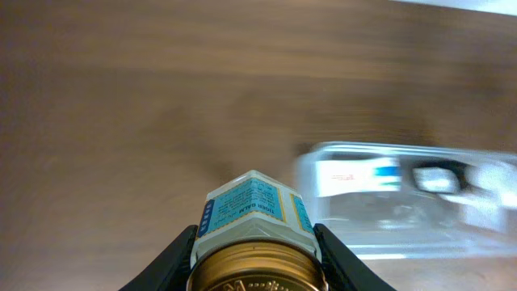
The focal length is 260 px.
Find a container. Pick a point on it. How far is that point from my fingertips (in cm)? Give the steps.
Where the fingertips would meet: at (256, 239), depth ~ 9.5 cm
Container: at (402, 223), depth ~ 42.4 cm
Ahead = object depth - fingertip depth = 42.4 - 9.5 = 32.9 cm
Right of the fingertips ~ 23.5 cm
Down from the fingertips ~ 9.2 cm
Total distance = sqrt(ahead**2 + right**2 + down**2) = sqrt(32.9**2 + 23.5**2 + 9.2**2) = 41.5 cm
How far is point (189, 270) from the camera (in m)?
0.077
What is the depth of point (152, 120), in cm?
35.5
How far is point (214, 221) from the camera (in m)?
0.083
